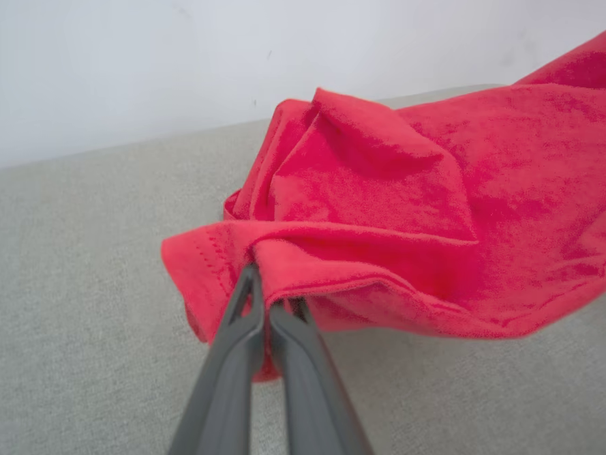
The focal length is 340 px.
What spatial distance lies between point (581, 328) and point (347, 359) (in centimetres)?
18.6

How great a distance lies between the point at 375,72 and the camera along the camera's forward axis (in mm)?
819

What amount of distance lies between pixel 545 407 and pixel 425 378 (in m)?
0.085

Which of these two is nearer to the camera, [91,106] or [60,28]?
[60,28]

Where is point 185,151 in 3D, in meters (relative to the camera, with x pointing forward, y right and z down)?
(0.365, -0.134, -0.087)

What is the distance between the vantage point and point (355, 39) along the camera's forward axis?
0.726 metres

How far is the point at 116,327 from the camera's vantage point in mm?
217

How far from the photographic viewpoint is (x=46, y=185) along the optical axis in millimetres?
308

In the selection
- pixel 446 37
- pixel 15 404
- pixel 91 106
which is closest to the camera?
pixel 15 404

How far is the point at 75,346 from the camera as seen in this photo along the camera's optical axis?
205 millimetres

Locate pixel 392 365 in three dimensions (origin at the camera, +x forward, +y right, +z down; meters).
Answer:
(0.238, 0.059, 0.094)

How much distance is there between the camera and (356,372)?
0.231 meters

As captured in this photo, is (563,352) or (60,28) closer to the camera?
(563,352)

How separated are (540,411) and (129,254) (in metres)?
0.318

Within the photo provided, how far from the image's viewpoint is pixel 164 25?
1.682 feet

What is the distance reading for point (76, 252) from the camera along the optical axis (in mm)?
253

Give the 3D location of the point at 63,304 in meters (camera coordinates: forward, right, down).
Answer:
(0.221, -0.174, 0.057)

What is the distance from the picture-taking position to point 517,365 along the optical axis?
255mm

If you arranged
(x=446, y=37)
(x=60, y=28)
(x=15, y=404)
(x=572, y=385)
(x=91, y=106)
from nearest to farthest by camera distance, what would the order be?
(x=15, y=404) → (x=572, y=385) → (x=60, y=28) → (x=91, y=106) → (x=446, y=37)

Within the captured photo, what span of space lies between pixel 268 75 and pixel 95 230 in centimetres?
52.8

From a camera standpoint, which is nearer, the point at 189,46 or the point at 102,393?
the point at 102,393

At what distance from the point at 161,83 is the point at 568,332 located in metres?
0.645

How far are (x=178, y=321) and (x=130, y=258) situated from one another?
71mm
